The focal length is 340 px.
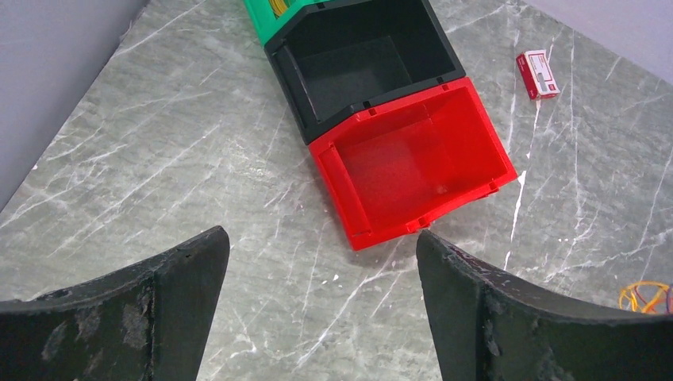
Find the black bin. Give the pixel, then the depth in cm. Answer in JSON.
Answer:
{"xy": [285, 72], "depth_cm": 36.4}

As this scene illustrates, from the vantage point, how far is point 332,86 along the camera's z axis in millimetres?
411

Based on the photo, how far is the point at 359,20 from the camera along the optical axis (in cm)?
38.1

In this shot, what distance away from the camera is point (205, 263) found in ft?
0.398

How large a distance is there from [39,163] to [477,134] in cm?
43.9

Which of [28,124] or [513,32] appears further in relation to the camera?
[513,32]

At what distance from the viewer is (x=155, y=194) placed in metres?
0.339

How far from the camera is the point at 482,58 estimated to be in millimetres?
477

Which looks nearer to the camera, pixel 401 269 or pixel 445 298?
pixel 445 298

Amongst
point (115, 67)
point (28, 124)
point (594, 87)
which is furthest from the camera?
point (594, 87)

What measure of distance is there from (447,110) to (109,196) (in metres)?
0.369

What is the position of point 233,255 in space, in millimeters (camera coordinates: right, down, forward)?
(-102, 63, 343)

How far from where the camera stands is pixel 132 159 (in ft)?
1.121

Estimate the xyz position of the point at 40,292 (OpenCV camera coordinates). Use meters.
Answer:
(-0.261, 0.088, 0.299)

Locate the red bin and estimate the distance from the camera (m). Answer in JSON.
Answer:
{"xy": [329, 163], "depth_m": 0.343}

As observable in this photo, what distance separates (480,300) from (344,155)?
0.318 metres

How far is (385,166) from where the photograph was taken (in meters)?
0.403

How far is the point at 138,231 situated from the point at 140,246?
0.049ft

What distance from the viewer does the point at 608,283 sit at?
0.440m
